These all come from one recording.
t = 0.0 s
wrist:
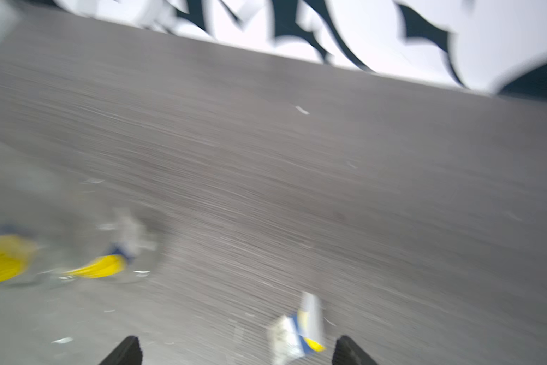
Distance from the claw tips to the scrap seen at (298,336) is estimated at 210 millimetres.
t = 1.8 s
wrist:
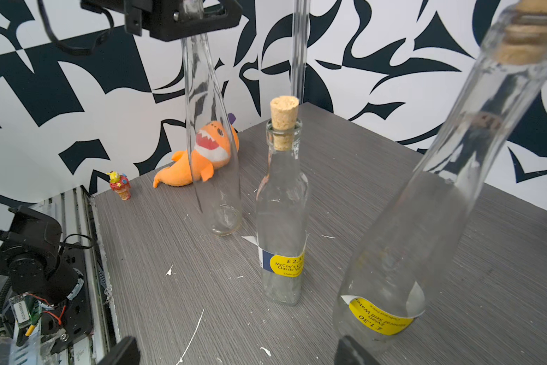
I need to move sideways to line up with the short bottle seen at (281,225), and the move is 39 millimetres to the right.
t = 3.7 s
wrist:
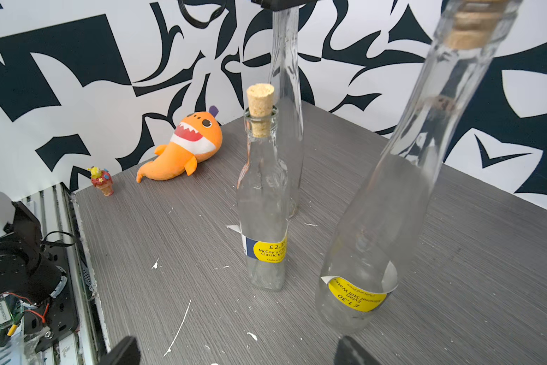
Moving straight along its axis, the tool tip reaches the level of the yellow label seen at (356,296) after 114 millimetres.
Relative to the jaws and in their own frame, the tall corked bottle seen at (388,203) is 108 millimetres to the right, 14 millimetres up and 99 millimetres forward.
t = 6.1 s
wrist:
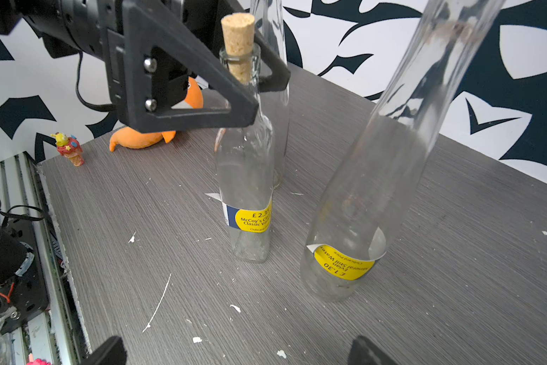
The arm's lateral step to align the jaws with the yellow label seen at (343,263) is 94 millimetres to the right.
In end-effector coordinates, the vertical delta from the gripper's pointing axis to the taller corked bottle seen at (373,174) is 36 millimetres up.
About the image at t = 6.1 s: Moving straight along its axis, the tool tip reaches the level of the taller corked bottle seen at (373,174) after 96 millimetres.
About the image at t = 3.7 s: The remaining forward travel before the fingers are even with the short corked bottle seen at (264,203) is 157 millimetres.
